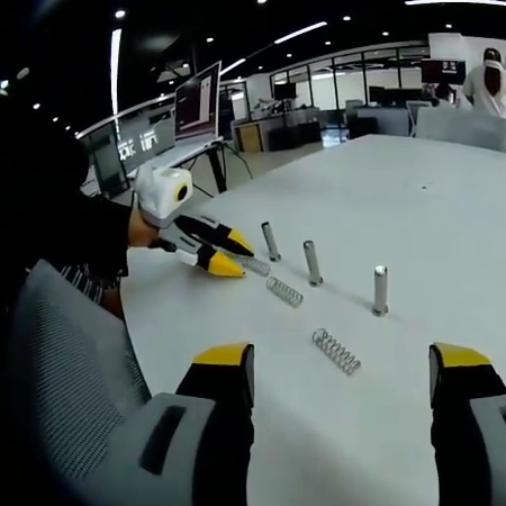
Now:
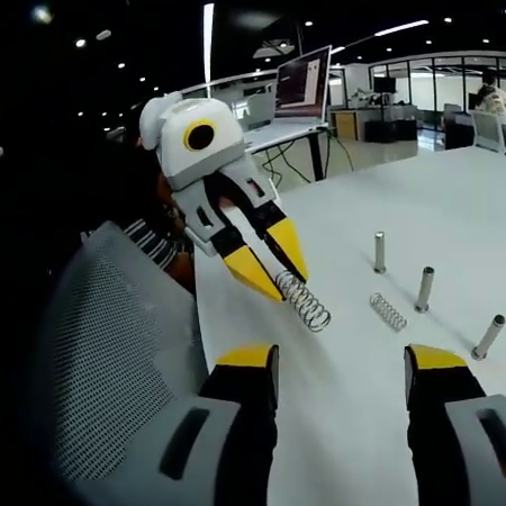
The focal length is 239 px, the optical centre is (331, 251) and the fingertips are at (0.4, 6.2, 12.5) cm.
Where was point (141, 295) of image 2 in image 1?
[82, 325]
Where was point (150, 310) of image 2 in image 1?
[91, 339]
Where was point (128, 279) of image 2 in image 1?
[70, 311]
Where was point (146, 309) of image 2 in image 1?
[88, 338]
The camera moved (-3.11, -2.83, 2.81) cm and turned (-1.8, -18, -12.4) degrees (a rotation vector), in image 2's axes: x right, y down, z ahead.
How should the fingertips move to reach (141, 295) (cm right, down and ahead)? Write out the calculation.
In image 1: (82, 325)
Lens distortion: too large to triangulate
Estimated depth ≈ 20.7 cm
Right of the camera ≈ -22.0 cm
Down from the camera ≈ 5.1 cm
Offset = (right, down, depth) - fingertips = (-22.0, 5.1, 20.7) - (0.4, 6.2, 12.5) = (-22.4, -1.1, 8.2) cm
Between the fingers? no
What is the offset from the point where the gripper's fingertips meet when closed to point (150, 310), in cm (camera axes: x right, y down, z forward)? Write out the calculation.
In image 1: (91, 339)
Lens distortion: too large to triangulate
Estimated depth ≈ 20.9 cm
Right of the camera ≈ -20.9 cm
Down from the camera ≈ 6.9 cm
Offset = (right, down, depth) - fingertips = (-20.9, 6.9, 20.9) - (0.4, 6.2, 12.5) = (-21.3, 0.7, 8.4) cm
Between the fingers? no
